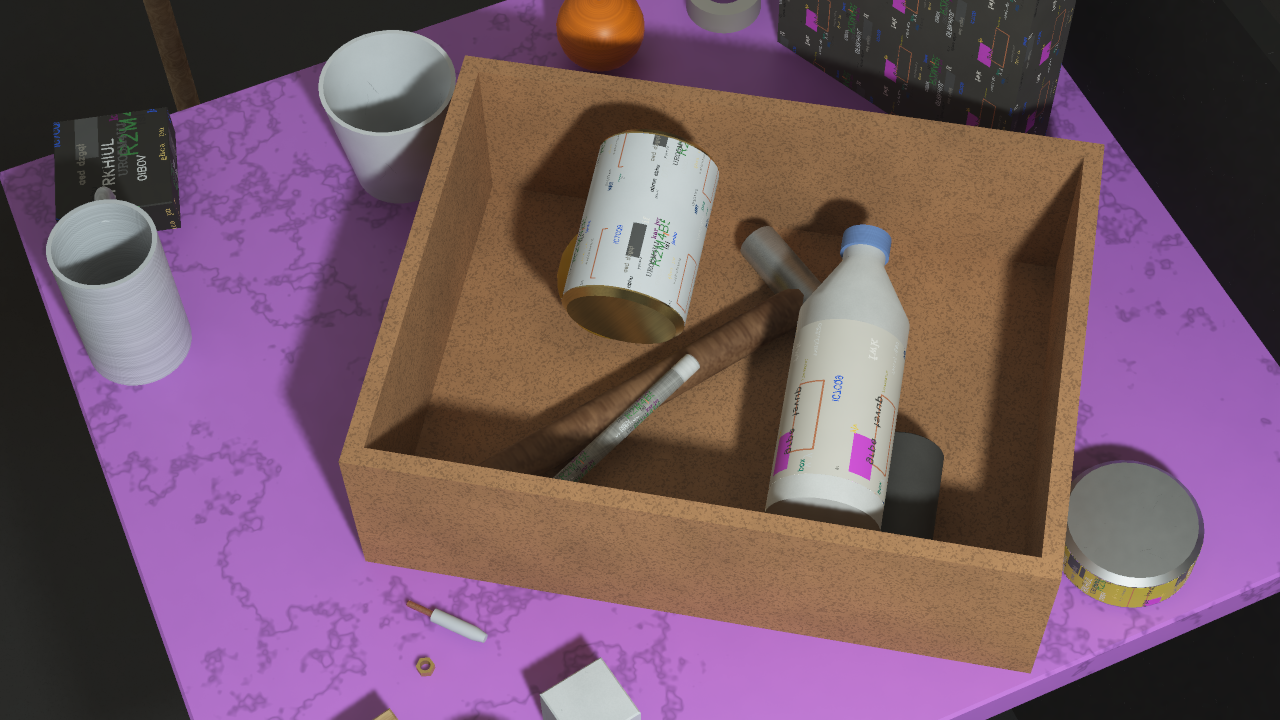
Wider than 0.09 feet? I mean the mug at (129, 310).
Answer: yes
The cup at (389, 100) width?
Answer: 0.3 feet
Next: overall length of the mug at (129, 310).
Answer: 0.4 feet
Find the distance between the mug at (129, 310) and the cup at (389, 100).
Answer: 0.8 feet
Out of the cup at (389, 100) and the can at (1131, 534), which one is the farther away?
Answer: the cup
